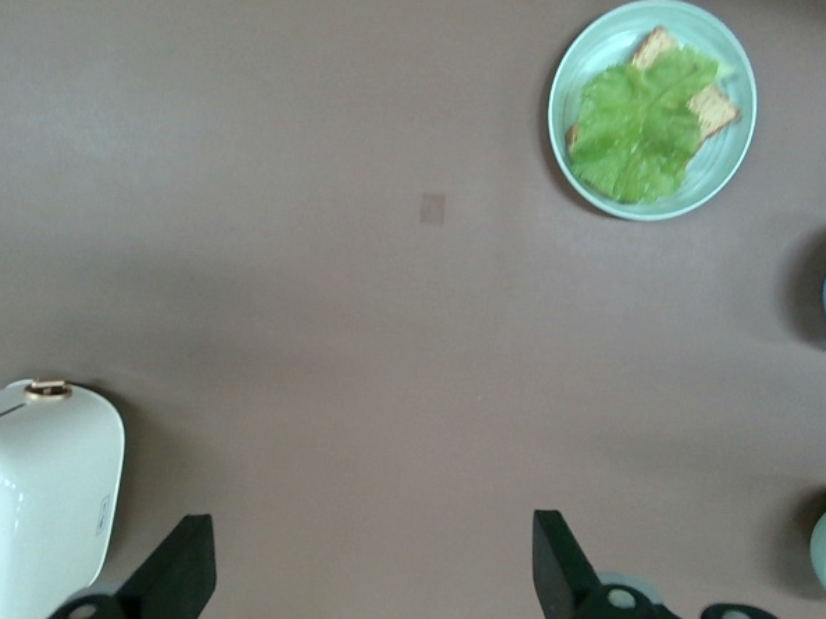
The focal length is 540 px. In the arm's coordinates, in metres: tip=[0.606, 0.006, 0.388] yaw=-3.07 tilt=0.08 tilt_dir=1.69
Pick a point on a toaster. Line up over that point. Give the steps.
Toaster: at (38, 508)
Spot straight below the gripper: (399, 316)
Offset right in the image ≈ -0.295 m
Offset up in the image ≈ -0.131 m
Image right, in the arm's axes = (cos(yaw), sin(yaw)) = (cos(-3.07), sin(-3.07)) = (-0.997, -0.072)
Image up, in the arm's axes = (-sin(yaw), cos(yaw)) = (0.072, -0.997)
Move = offset right * image right + offset up * image up = -0.295 * (-0.997, -0.072) + (-0.131) * (0.072, -0.997) = (0.285, 0.152) m
New position = tip + move = (0.606, 0.006) + (0.285, 0.152) = (0.891, 0.158) m
Distance to move = sqrt(0.285^2 + 0.152^2) = 0.323 m
Lined up to begin with (within 0.02 m)? 0.323 >= 0.02, so no
